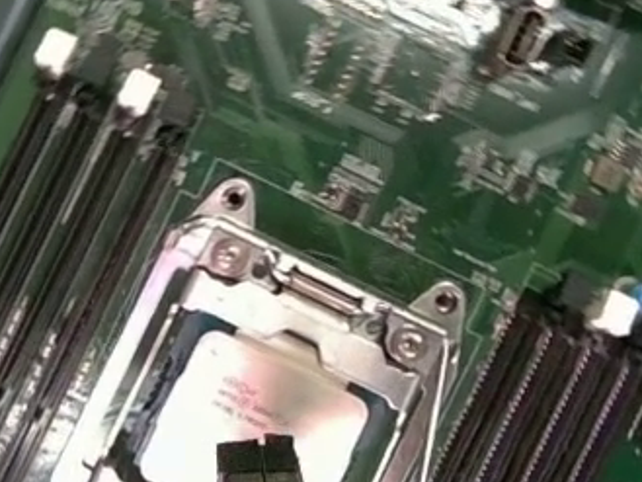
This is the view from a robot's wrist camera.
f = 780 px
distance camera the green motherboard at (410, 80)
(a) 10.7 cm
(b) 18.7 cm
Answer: (b)
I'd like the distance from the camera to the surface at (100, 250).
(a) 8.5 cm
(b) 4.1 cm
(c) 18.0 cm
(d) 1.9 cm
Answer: (c)
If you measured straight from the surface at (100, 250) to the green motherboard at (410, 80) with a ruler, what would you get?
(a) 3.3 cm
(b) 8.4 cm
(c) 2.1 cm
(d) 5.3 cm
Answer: (b)
